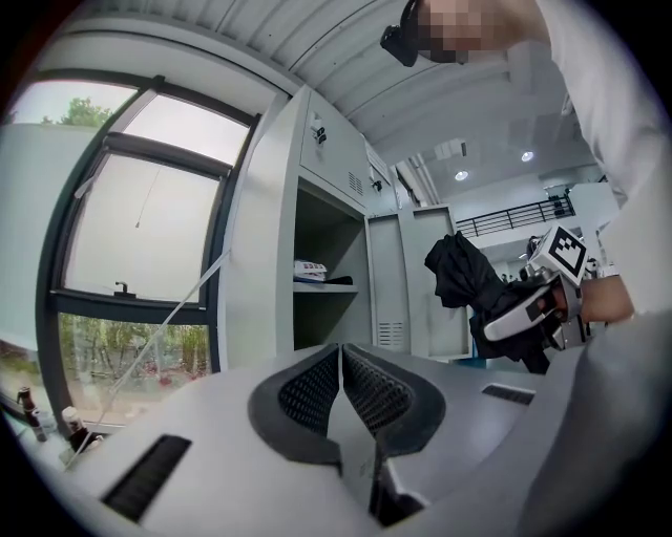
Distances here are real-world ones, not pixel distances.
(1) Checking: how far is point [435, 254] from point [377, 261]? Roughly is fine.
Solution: roughly 0.23 m
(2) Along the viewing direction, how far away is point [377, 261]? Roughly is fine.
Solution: Close to 0.45 m.
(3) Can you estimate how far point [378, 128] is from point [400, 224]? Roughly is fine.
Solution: Just about 1.77 m.
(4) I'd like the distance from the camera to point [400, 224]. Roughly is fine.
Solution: Somewhere near 0.43 m.
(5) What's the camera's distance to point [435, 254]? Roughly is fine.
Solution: The depth is 0.22 m.
